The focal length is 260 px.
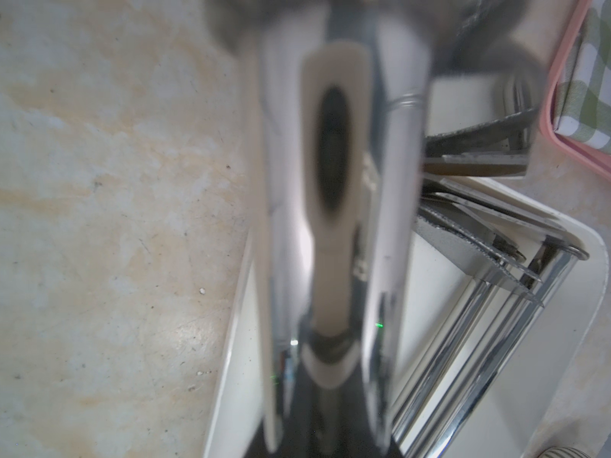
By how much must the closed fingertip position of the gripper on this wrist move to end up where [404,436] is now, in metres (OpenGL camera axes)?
(0.080, -0.107, -0.111)

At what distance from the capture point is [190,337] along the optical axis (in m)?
0.188

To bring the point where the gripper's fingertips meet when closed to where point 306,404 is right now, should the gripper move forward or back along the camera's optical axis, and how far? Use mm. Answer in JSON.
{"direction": "back", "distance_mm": 24}

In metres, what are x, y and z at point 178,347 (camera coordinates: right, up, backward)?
(-0.093, -0.082, -0.187)

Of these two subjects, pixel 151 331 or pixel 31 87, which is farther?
pixel 151 331

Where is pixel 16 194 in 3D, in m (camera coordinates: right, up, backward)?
(-0.159, 0.018, -0.146)

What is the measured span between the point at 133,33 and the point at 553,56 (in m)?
0.306

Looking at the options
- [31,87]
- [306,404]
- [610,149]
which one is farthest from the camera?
[610,149]

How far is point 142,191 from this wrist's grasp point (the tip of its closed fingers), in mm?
143

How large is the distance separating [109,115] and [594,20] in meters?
0.350

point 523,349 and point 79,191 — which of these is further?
point 523,349

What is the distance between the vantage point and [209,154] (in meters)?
0.164

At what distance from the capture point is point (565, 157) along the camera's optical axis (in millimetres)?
239

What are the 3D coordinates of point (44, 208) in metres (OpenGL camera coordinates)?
(-0.148, 0.011, -0.150)

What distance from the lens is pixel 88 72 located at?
14.2cm

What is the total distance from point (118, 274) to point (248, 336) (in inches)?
3.78

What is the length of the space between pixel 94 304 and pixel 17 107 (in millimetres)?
109

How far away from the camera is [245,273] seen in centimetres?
18.7

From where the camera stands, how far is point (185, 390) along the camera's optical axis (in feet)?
0.643

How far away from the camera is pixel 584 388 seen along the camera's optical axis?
13.70 inches

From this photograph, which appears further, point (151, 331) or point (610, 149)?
point (610, 149)

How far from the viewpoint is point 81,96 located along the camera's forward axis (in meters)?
0.144

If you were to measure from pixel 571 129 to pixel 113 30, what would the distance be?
0.332 metres

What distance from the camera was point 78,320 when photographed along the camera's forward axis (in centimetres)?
16.7

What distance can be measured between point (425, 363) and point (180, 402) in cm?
20.4

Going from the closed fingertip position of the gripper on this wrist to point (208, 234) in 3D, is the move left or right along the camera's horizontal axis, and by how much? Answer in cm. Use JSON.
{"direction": "left", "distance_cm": 6.8}

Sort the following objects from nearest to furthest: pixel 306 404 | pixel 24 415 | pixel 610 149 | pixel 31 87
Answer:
pixel 306 404
pixel 31 87
pixel 24 415
pixel 610 149
